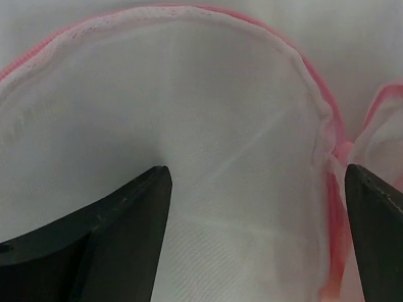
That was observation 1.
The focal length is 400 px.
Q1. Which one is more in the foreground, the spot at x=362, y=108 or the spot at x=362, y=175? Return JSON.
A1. {"estimate": "spot at x=362, y=175"}

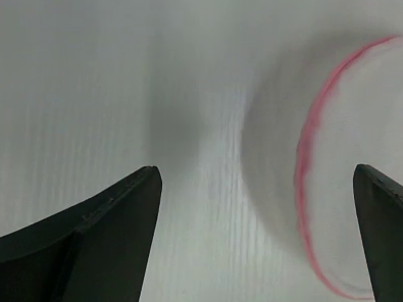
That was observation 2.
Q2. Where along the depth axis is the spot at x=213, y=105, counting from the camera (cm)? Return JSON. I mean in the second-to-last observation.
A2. {"estimate_cm": 15.4}

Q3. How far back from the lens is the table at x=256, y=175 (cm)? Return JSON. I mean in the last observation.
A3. {"estimate_cm": 22.3}

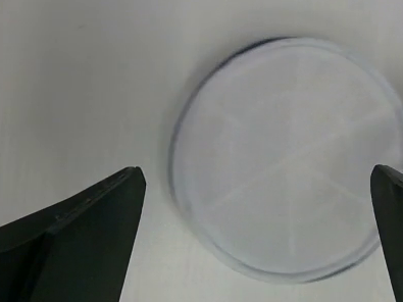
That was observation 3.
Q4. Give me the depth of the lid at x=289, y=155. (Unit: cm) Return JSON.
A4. {"estimate_cm": 27.4}

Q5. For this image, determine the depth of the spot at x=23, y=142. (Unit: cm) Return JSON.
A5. {"estimate_cm": 24.6}

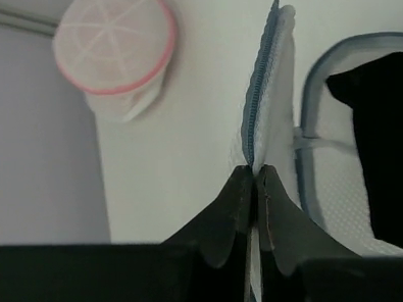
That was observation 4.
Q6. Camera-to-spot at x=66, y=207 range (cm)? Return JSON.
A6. {"estimate_cm": 71.5}

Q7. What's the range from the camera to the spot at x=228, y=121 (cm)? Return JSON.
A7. {"estimate_cm": 47.1}

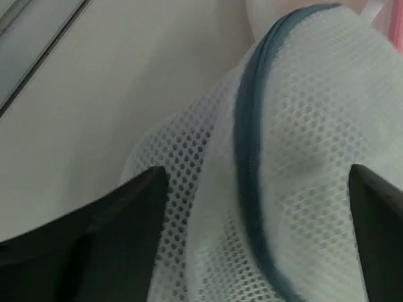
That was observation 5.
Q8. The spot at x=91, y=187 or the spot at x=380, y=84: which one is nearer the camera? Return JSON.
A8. {"estimate": "spot at x=380, y=84"}

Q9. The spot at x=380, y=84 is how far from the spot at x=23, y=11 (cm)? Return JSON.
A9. {"estimate_cm": 20.3}

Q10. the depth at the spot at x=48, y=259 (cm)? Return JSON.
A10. {"estimate_cm": 7.4}

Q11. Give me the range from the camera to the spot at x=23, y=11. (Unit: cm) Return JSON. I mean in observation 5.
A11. {"estimate_cm": 23.9}

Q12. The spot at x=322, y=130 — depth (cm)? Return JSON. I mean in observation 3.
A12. {"estimate_cm": 27.7}

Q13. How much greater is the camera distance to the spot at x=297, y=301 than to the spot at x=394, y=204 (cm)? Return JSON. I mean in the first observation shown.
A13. {"estimate_cm": 8.4}

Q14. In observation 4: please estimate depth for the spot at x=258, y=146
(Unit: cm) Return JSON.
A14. {"estimate_cm": 13.8}

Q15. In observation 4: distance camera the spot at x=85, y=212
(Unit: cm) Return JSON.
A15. {"estimate_cm": 72.9}

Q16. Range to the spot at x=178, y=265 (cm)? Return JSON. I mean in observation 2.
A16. {"estimate_cm": 21.9}

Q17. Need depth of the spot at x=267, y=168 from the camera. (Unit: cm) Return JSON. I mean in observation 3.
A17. {"estimate_cm": 27.3}

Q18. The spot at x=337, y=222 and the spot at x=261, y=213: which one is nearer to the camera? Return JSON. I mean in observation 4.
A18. {"estimate": "spot at x=261, y=213"}

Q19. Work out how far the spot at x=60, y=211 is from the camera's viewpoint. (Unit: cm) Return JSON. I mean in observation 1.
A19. {"estimate_cm": 13.7}

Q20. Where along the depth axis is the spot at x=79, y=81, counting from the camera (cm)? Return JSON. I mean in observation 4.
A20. {"estimate_cm": 51.3}

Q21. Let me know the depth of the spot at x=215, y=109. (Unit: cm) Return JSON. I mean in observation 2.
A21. {"estimate_cm": 21.2}

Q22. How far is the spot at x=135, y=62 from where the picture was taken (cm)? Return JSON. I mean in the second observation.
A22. {"estimate_cm": 19.8}

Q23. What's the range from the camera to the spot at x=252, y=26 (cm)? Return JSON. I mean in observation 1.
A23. {"estimate_cm": 15.4}

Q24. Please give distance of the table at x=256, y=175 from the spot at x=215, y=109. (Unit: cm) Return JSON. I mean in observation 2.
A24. {"estimate_cm": 4.4}

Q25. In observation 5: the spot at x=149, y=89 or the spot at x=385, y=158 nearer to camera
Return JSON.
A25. {"estimate": "spot at x=385, y=158"}

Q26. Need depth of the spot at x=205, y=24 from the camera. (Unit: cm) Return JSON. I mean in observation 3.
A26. {"estimate_cm": 25.5}

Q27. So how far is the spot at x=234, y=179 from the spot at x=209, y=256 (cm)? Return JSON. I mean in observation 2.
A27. {"estimate_cm": 4.4}

